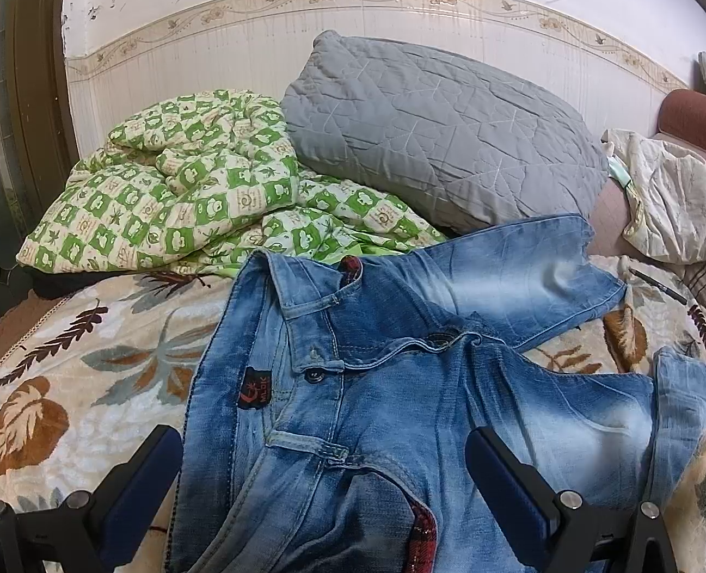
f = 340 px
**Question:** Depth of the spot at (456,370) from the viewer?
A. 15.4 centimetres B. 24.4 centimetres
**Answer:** B

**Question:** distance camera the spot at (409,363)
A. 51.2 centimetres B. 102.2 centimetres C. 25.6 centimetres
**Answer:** C

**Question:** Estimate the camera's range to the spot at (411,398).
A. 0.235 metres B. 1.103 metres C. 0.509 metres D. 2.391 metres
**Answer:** A

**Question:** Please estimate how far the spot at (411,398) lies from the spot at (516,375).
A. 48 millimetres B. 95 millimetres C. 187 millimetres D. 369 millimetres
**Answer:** B

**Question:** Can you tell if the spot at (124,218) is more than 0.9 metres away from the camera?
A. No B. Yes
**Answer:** A

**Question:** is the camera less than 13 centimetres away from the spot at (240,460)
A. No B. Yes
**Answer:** A

